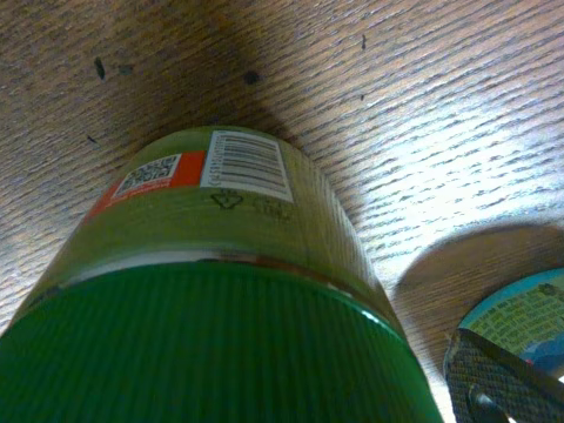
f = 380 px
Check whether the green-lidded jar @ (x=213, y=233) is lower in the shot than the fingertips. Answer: no
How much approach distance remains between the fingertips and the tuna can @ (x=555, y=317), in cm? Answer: 1.6 cm
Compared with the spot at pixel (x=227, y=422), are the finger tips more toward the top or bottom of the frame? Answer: top
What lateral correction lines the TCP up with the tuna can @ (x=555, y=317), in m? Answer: right: 0.088 m
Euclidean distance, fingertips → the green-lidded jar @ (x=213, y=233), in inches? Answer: 2.1 in
